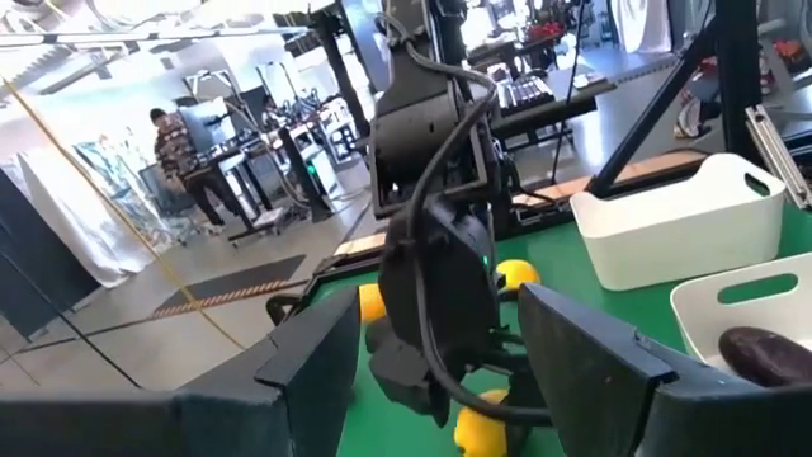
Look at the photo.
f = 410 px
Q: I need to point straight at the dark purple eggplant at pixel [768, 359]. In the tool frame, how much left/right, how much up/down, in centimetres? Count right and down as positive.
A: (+25.0, +13.3)
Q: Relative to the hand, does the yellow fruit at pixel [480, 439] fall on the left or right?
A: right
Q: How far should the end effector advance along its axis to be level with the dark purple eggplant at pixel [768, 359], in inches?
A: 6.0
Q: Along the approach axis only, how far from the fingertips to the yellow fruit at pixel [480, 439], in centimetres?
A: 16.0
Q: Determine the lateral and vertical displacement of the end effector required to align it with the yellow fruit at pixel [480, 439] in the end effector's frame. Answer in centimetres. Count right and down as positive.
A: (+4.7, +21.7)
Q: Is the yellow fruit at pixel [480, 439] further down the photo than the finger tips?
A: yes
